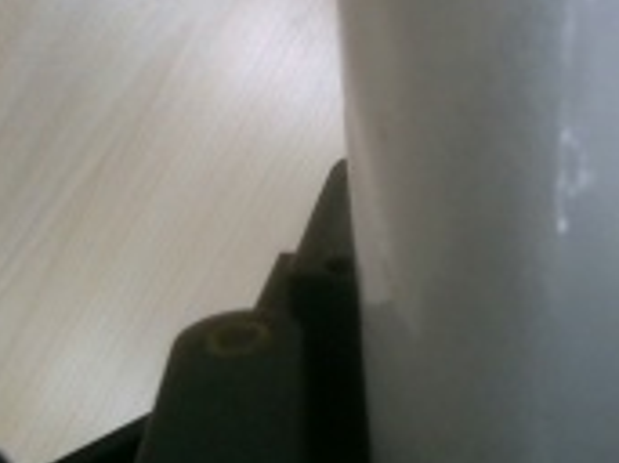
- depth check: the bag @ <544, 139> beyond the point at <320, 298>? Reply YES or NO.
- NO
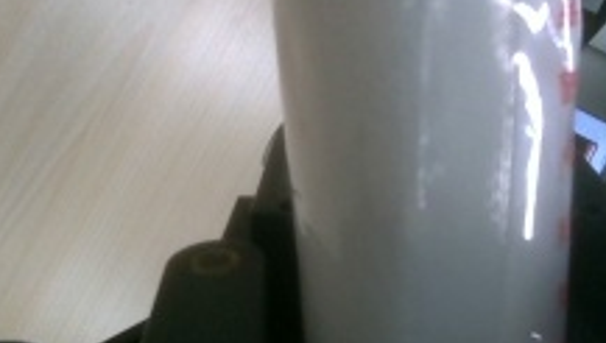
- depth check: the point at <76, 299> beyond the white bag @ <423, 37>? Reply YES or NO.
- YES
